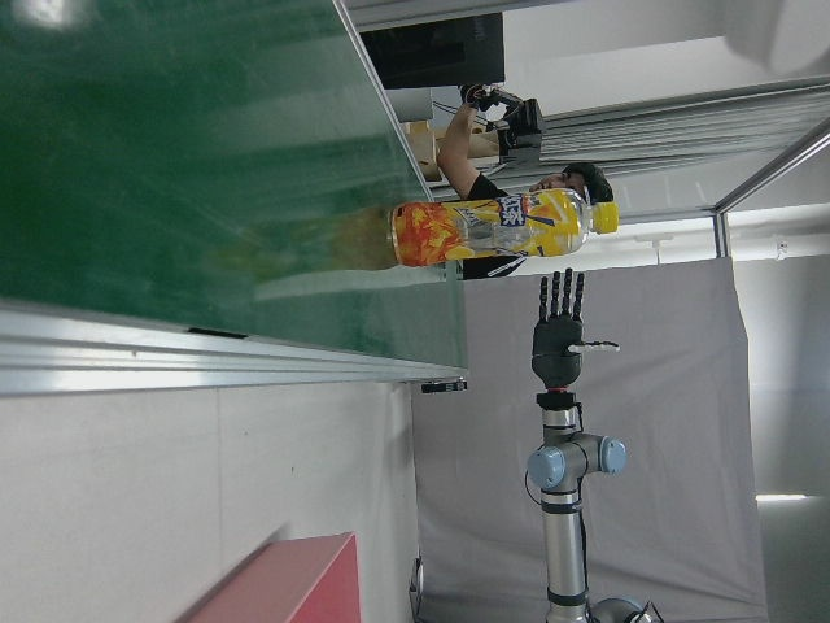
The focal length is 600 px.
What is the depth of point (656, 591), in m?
1.620
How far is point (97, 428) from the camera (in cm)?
45.0
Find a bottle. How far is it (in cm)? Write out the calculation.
Pixel: (546, 223)
Endpoints: (502, 197), (508, 254)
Apparent span = √((508 − 502)² + (254 − 197)²) = 57 px
True span ≈ 5.6 cm
Depth = focal length × true span ÷ apparent span = 600 × 5.6 ÷ 57 = 58.9 cm
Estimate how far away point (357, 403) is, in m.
1.185
